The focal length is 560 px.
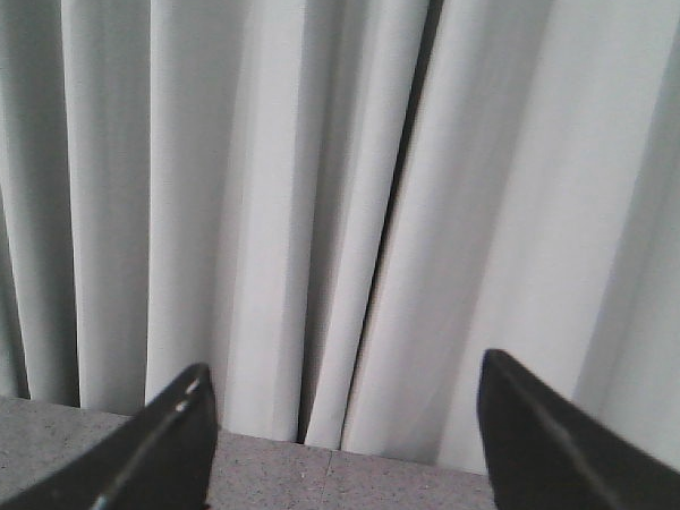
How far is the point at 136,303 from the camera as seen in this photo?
0.68 m

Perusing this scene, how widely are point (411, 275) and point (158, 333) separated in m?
0.29

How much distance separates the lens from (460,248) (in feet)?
1.97

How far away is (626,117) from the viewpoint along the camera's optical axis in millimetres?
515

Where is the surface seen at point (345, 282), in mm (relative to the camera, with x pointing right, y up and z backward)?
(5, -29, -592)

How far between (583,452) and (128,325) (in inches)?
26.67

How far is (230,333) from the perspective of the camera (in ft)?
2.16

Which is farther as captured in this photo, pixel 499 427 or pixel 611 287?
pixel 611 287

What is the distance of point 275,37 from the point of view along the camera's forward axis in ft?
1.71

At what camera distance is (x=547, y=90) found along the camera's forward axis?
54.3cm

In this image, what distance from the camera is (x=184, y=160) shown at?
577 mm

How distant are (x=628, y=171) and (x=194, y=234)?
17.42 inches

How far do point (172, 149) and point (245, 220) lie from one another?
0.339 ft

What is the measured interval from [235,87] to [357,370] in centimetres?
33.5

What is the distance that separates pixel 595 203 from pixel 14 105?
23.46 inches

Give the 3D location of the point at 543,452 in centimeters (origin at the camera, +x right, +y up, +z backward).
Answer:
(3.0, -2.9, -8.3)

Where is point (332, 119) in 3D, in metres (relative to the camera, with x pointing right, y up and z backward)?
(-0.007, 0.137, -0.563)

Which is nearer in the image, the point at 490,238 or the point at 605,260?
the point at 605,260

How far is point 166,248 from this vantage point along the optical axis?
0.60 metres

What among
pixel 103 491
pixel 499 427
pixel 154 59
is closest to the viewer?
pixel 103 491

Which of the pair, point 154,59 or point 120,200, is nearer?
point 154,59

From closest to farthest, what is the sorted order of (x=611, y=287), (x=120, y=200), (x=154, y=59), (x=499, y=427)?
(x=499, y=427) → (x=154, y=59) → (x=611, y=287) → (x=120, y=200)

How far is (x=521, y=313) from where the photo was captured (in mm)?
611
